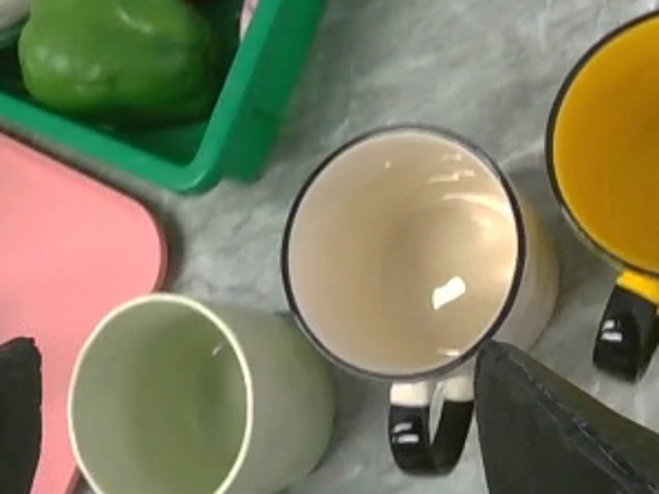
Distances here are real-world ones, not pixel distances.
**How much distance lies between the spot at pixel [16, 40] and the spot at pixel [155, 413], point to point? Round it. Reply in plain English.**
A string stretched from the spot at pixel [16, 40] to the spot at pixel [155, 413] would measure 21 centimeters.

**From this vantage point, how far off is the spot at pixel [197, 188]? Round it. Reply in plain English.**
Along the camera's viewing axis, the spot at pixel [197, 188] is 37 centimeters out.

**Is the spot at pixel [538, 349] nearer the camera than the spot at pixel [36, 243], or is it the reverse? Reply in plain English.**
Out of the spot at pixel [538, 349] and the spot at pixel [36, 243], closest to the camera is the spot at pixel [538, 349].

